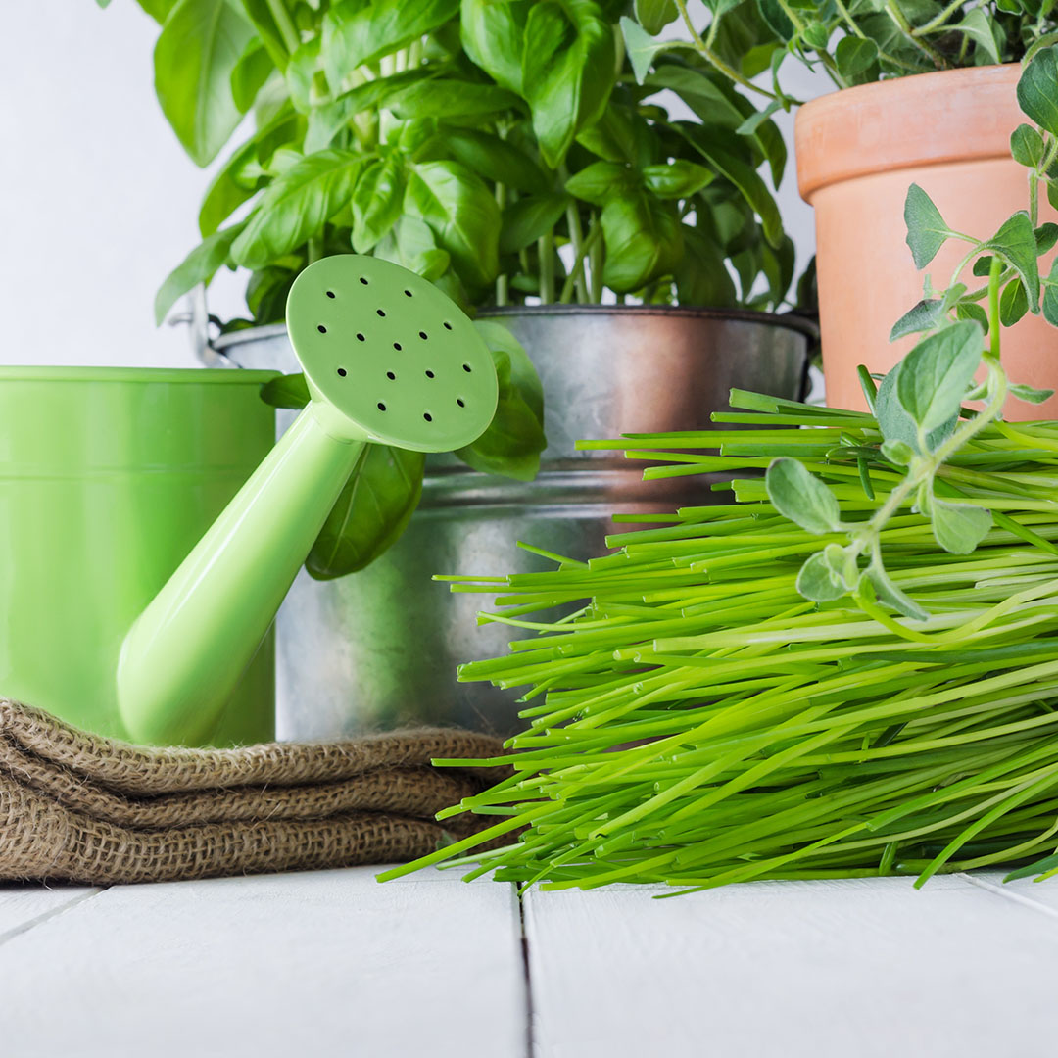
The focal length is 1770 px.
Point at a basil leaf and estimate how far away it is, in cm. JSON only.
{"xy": [368, 511], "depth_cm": 54.1}
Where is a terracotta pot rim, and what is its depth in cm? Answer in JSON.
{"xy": [906, 123], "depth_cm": 50.4}
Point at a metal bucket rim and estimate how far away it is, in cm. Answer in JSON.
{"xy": [573, 309], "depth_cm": 57.2}
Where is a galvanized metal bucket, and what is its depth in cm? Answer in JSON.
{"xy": [483, 517], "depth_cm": 59.5}
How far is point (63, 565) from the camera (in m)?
0.521
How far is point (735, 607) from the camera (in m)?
0.421
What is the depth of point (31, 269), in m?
0.838
